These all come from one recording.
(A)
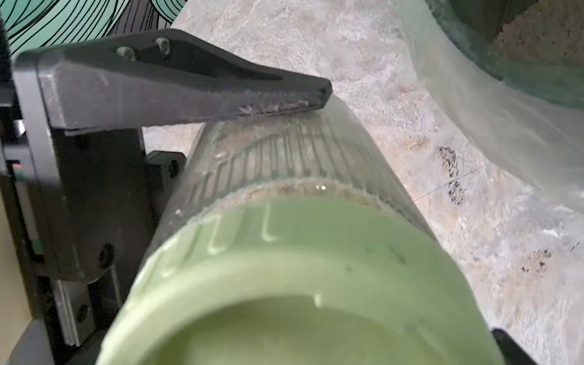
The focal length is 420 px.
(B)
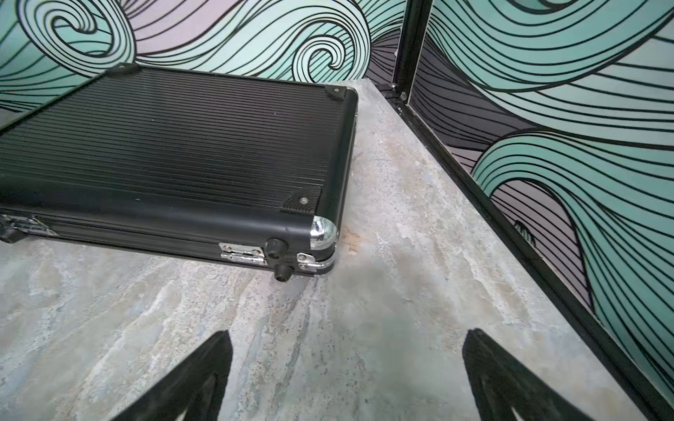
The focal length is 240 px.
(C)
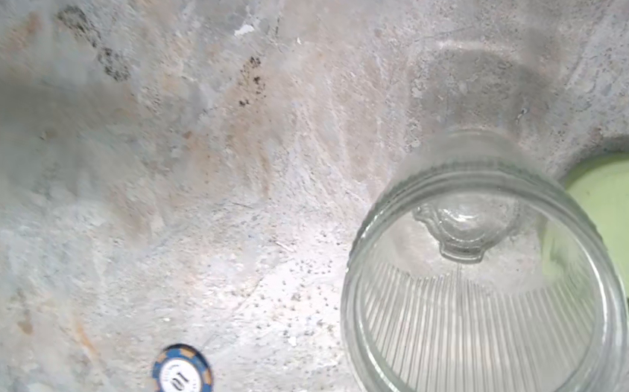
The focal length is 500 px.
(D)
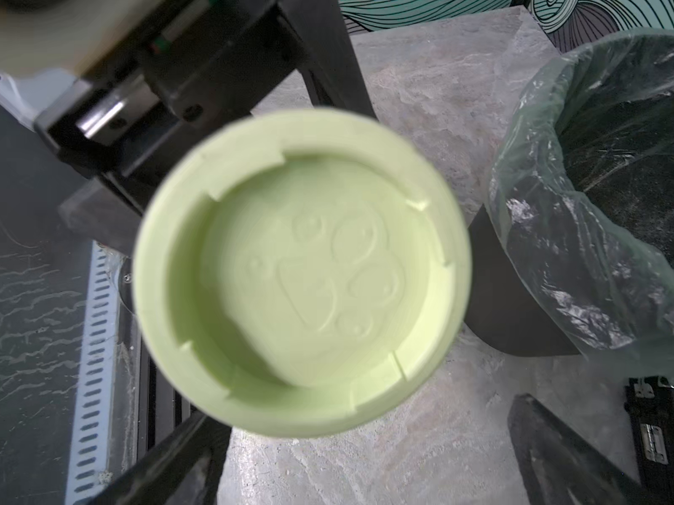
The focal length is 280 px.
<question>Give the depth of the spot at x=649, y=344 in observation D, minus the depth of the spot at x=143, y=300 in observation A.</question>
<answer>4 centimetres</answer>
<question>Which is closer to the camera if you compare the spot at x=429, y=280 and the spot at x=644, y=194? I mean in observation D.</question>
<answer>the spot at x=429, y=280</answer>
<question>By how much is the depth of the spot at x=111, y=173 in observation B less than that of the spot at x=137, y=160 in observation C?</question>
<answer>13 centimetres</answer>
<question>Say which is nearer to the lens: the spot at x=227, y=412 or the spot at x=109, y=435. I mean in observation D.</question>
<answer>the spot at x=227, y=412</answer>
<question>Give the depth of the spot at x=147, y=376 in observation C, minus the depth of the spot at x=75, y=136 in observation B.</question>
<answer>14 centimetres</answer>
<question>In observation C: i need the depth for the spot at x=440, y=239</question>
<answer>about 27 centimetres</answer>
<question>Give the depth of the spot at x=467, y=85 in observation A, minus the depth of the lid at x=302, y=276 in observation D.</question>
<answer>11 centimetres</answer>
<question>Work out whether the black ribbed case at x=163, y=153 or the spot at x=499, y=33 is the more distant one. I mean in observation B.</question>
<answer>the spot at x=499, y=33</answer>
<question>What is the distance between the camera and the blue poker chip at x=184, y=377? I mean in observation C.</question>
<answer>about 33 centimetres</answer>
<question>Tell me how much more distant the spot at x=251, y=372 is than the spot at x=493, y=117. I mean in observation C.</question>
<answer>about 7 centimetres</answer>
